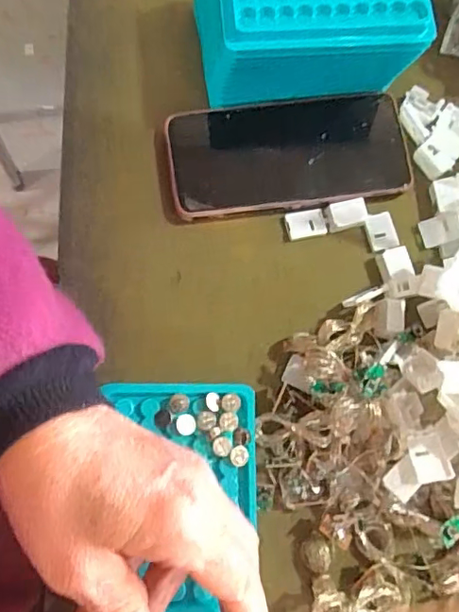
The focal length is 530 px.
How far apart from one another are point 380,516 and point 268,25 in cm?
31.0

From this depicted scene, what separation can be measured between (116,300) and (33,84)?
976 mm

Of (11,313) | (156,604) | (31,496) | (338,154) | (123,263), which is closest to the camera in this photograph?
(31,496)

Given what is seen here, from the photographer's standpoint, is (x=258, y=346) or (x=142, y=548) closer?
(x=142, y=548)

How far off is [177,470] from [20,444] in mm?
64

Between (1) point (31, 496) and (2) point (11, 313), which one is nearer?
(1) point (31, 496)

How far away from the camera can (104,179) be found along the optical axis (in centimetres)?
37.6

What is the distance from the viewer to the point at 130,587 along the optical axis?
0.710 ft

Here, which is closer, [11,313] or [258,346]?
[11,313]

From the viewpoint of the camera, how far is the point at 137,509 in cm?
19.8

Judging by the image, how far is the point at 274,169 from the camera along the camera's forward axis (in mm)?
479

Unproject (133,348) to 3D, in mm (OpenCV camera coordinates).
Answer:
(-65, 29, 351)

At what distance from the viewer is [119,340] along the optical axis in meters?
0.351

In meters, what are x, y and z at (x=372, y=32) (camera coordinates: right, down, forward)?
(0.085, -0.165, 0.340)

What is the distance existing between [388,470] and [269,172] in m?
0.278

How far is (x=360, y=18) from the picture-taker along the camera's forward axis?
0.339 meters

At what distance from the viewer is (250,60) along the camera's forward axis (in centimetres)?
34.2

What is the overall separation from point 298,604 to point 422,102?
0.358 metres

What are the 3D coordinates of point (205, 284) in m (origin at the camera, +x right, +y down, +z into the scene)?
(-0.018, -0.014, 0.370)

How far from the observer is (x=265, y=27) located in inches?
13.08

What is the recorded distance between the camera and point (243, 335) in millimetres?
362

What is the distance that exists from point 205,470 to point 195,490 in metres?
0.018

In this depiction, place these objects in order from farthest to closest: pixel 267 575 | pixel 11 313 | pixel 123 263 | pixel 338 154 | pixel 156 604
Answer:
1. pixel 338 154
2. pixel 123 263
3. pixel 267 575
4. pixel 156 604
5. pixel 11 313
